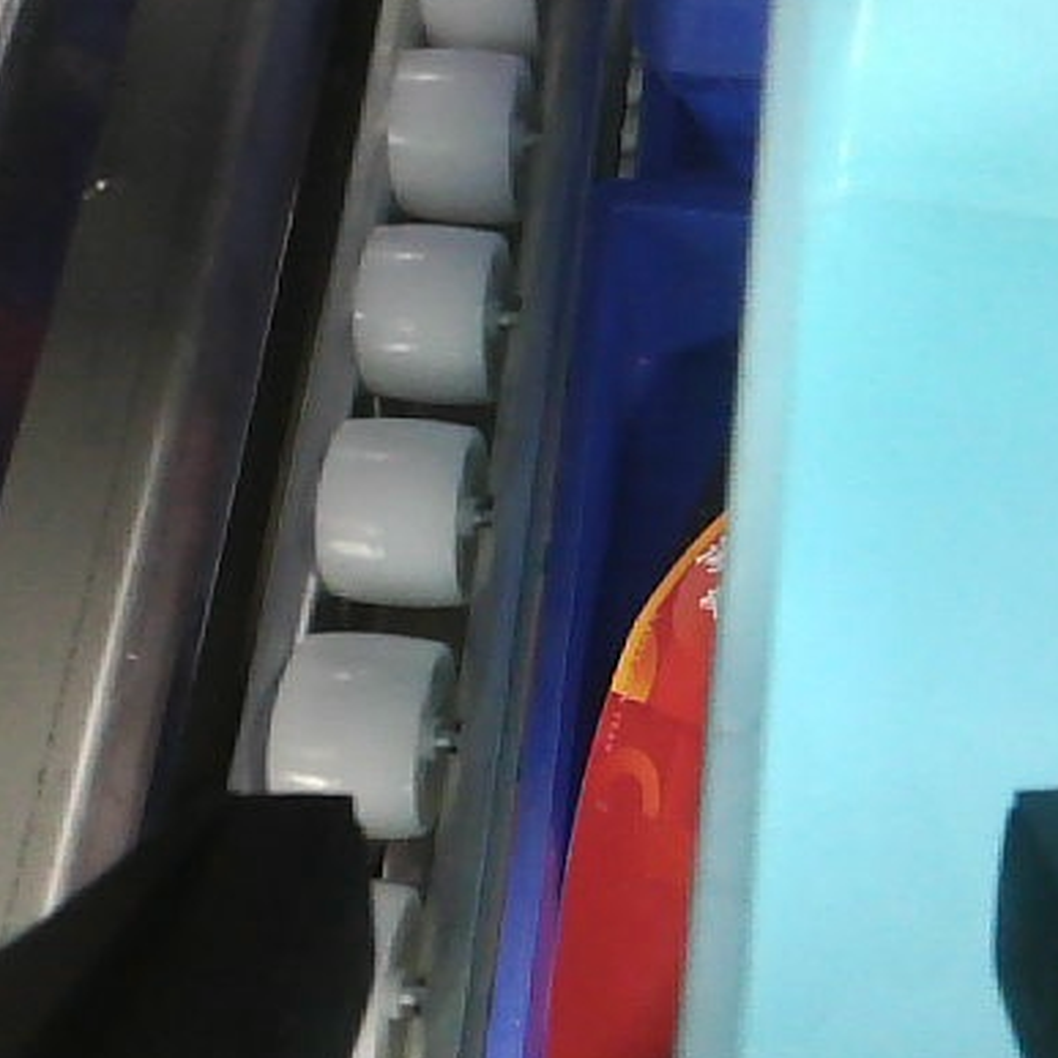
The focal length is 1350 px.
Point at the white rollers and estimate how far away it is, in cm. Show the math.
Pixel: (408, 509)
Edges: (400, 419), (400, 605)
Size in pixels = 605 - 419 = 186 px
Actual size ≈ 3.3 cm
Depth = focal length * actual size / size in pixels = 1350 * 3.3 / 186 = 24.0 cm
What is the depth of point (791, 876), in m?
0.239
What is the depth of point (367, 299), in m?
0.245
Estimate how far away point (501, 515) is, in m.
0.244
